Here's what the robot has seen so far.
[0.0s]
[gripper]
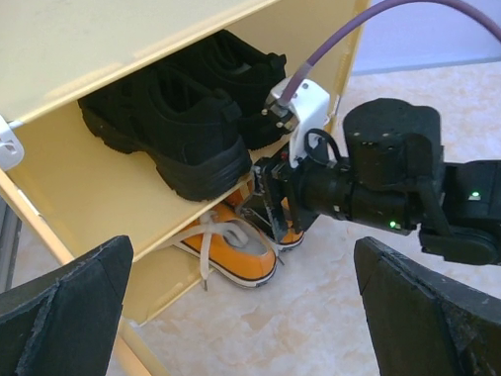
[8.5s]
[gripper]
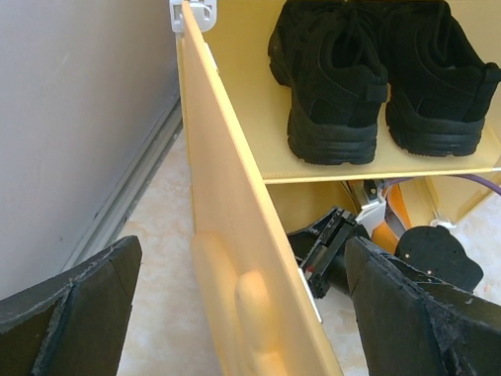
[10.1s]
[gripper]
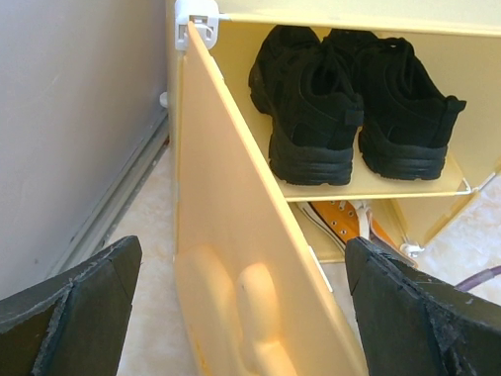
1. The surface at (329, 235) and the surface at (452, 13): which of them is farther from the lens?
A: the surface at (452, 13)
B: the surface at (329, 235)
B
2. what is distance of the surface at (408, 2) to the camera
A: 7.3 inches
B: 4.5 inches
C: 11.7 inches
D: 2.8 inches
C
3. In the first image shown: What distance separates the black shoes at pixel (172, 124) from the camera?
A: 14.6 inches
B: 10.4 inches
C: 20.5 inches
A
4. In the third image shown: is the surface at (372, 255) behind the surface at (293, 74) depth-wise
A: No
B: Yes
A
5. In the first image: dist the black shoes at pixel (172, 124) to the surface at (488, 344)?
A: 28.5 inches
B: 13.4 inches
B
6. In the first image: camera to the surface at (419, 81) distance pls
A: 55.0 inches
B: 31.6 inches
B
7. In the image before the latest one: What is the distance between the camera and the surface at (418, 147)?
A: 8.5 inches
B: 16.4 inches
B
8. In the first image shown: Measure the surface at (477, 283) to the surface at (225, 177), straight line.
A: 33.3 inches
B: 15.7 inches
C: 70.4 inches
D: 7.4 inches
B
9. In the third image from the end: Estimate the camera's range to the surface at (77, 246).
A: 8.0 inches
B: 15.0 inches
B
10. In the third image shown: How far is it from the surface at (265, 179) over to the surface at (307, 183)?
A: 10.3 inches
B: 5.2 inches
A
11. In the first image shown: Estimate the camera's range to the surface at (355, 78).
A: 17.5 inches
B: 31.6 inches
B
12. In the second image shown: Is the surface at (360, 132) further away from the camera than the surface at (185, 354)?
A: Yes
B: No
B
